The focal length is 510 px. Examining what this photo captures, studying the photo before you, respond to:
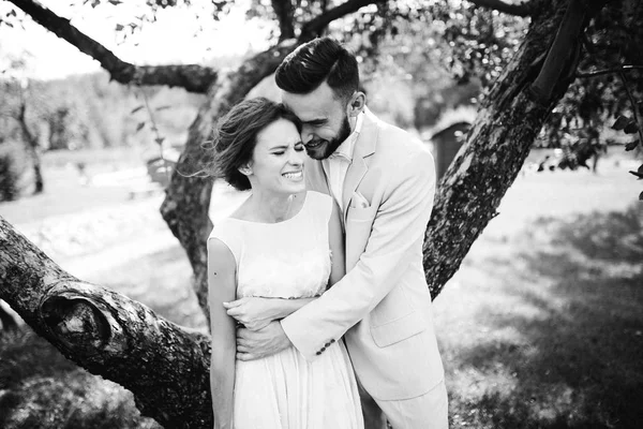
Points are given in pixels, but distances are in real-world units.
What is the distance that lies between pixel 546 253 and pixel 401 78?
405 cm

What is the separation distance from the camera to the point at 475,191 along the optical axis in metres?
3.04

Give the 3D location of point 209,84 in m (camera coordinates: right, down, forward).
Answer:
(-1.04, -1.21, 4.75)

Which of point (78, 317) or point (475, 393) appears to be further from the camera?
point (475, 393)

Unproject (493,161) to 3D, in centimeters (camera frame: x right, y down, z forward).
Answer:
(102, -31, 304)

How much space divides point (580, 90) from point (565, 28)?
2.62 meters

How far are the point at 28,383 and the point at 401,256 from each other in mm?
4410

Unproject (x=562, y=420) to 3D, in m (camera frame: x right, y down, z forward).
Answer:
(1.83, 1.57, 3.90)

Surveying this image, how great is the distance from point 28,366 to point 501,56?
5895 millimetres

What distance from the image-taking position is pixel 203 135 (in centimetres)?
411

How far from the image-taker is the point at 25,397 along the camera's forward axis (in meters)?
4.65

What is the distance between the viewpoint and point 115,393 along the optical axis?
468 centimetres

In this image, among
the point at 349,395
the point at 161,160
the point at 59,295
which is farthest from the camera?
the point at 161,160

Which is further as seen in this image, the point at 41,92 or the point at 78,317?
the point at 41,92

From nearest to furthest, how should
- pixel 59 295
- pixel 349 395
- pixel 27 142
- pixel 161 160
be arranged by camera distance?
pixel 59 295, pixel 349 395, pixel 161 160, pixel 27 142

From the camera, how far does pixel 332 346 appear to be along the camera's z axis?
2477 mm

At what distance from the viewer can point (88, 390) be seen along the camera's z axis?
4.76m

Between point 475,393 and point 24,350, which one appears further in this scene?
point 24,350

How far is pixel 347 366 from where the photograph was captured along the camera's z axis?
2.53 metres

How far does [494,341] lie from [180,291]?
5.14 meters

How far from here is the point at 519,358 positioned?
5.06 metres

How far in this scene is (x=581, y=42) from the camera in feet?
9.96

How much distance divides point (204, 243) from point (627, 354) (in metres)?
4.11
